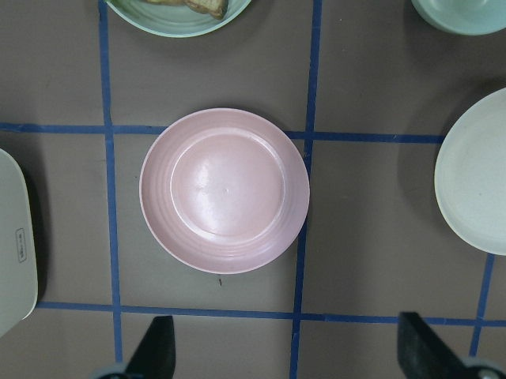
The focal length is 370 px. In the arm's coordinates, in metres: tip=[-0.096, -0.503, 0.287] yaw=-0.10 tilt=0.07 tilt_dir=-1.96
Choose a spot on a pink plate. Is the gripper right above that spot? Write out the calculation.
Pink plate: at (224, 187)
Where the gripper would land: (271, 194)
Offset right in the image ≈ -0.058 m
Offset up in the image ≈ 0.010 m
Image right, in the arm's axes = (cos(yaw), sin(yaw)) = (cos(-0.10), sin(-0.10)) = (0.995, -0.100)
Image up, in the arm's axes = (-sin(yaw), cos(yaw)) = (0.100, 0.995)
Move = offset right × image right + offset up × image up = -0.058 × (0.995, -0.100) + 0.010 × (0.100, 0.995) = (-0.057, 0.016) m
Target = tip + move = (-0.096, -0.503) + (-0.057, 0.016) = (-0.153, -0.487) m
Length of the move = √((-0.057)² + 0.016²) = 0.059 m
Lined up (within 0.02 m)? 0.059 ≥ 0.02, so no
